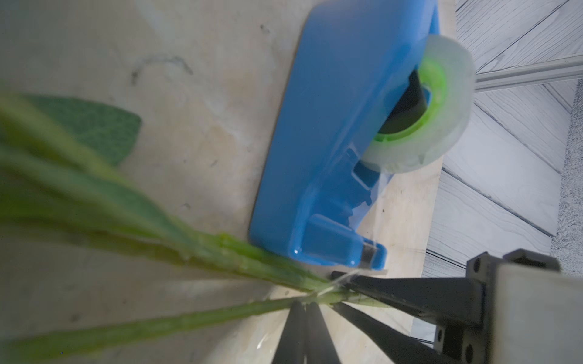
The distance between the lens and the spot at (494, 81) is 49.1 cm.
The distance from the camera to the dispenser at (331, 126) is 6.9 cm.
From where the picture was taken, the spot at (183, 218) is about 6.3 cm away.
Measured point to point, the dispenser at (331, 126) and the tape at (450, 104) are 4.7 cm apart.
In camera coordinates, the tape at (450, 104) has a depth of 7.6 cm.
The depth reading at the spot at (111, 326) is 5.4 cm.
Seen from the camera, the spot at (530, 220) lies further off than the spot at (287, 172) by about 36.4 cm.
